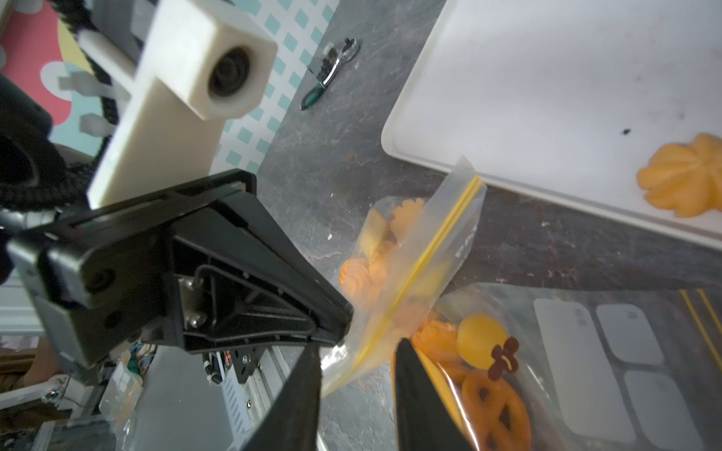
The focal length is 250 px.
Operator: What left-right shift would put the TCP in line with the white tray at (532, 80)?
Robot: right by 6.0 in
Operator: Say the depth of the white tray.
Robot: 8.6 in
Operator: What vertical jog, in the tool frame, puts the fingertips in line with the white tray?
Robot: up by 3.5 in
